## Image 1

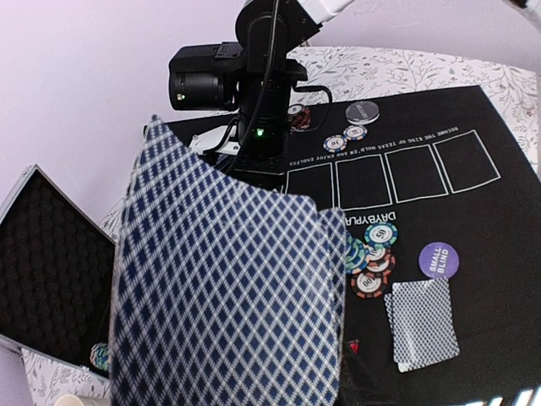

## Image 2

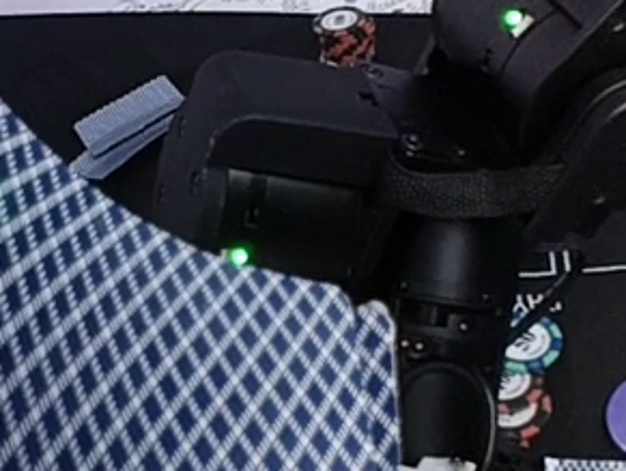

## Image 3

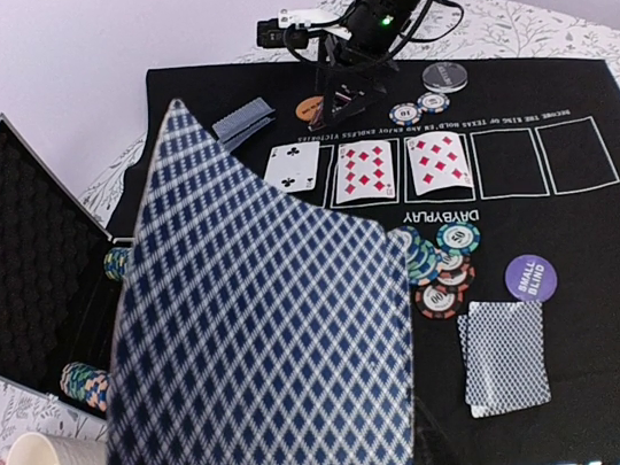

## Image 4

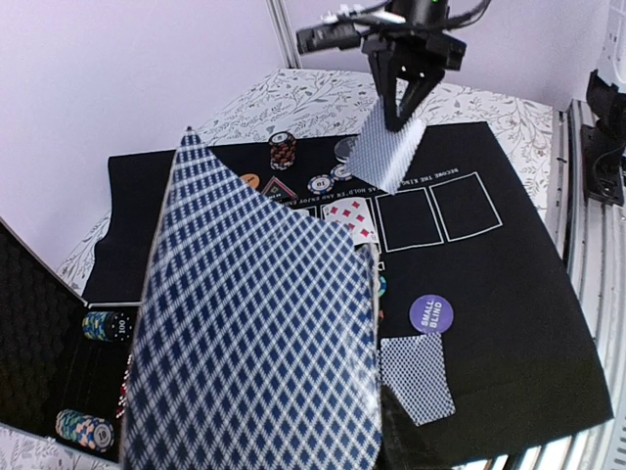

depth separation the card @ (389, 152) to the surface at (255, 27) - 43.5 cm.
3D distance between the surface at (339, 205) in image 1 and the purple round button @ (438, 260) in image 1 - 14.7 cm.
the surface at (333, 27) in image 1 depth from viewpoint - 73.3 cm.
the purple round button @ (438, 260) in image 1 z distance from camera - 27.1 cm.
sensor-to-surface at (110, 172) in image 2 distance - 51.3 cm.
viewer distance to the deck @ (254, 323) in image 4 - 6.8 cm.
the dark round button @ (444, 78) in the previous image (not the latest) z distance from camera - 46.0 cm.
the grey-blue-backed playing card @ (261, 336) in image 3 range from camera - 6.7 cm.
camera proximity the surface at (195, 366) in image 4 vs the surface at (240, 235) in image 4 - The surface at (195, 366) in image 4.
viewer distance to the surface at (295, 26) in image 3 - 34.7 cm.
